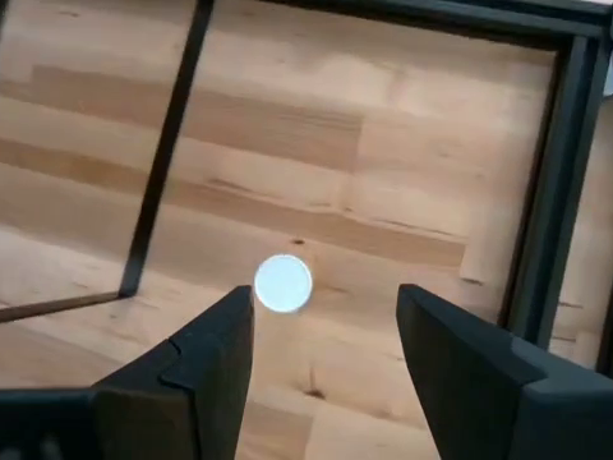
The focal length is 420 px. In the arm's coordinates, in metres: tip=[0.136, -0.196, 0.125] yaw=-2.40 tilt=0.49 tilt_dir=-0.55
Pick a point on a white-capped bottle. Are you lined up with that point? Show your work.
White-capped bottle: pixel (284, 281)
Spot straight below the gripper: (345, 287)
Gap right in the picture ≈ -0.026 m
Gap up in the picture ≈ 0.004 m
Picture right, in the arm's axes = (cos(yaw), sin(yaw)) = (cos(-2.40), sin(-2.40)) = (-0.737, -0.675)
Picture up, in the arm's axes = (-sin(yaw), cos(yaw)) = (0.675, -0.737)
Move = gap right × picture right + gap up × picture up = -0.026 × (-0.737, -0.675) + 0.004 × (0.675, -0.737) = (0.022, 0.015) m
Target = tip + move = (0.136, -0.196) + (0.022, 0.015) = (0.158, -0.181) m
Distance to move = √(0.022² + 0.015²) = 0.027 m
Lined up (within 0.02 m)? 0.027 ≥ 0.02, so no
